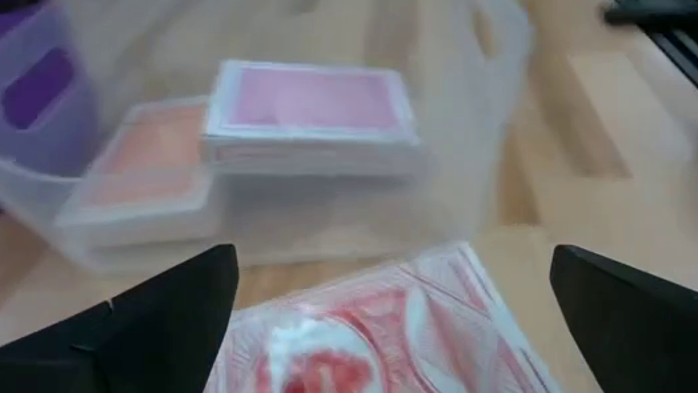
depth at point (481, 23)	32.5 cm
closer: point (416, 296) or point (656, 12)	Point (416, 296)
closest between point (565, 64) and point (319, 188)	Point (319, 188)
point (537, 251) depth value	16.4 cm
point (493, 67) depth	27.2 cm
point (565, 64)–point (656, 12) distance	7.7 cm
3D distance between point (493, 67) and point (319, 188)	14.7 cm
